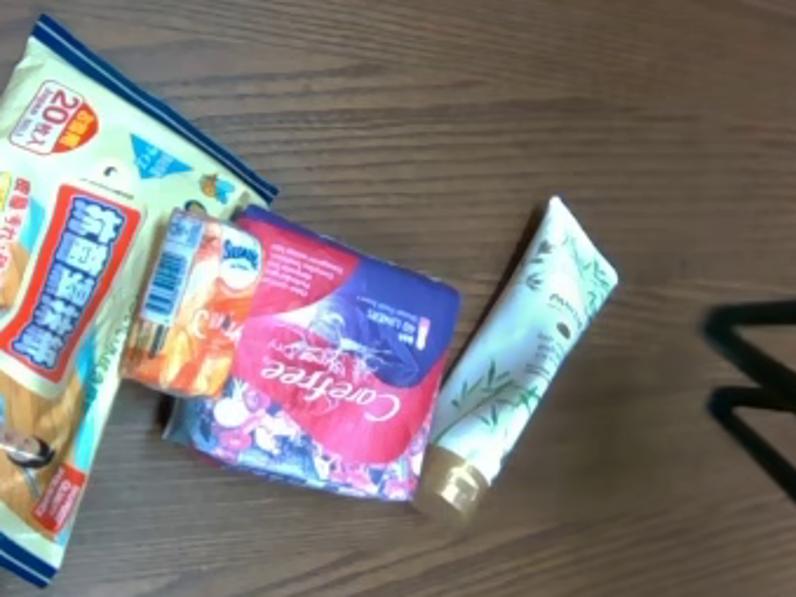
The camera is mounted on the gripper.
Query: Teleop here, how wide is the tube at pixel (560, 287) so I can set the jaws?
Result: 52 mm
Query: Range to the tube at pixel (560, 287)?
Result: 468 mm
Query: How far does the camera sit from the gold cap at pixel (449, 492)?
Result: 418 mm
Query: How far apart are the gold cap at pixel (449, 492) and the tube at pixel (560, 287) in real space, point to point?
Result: 151 mm
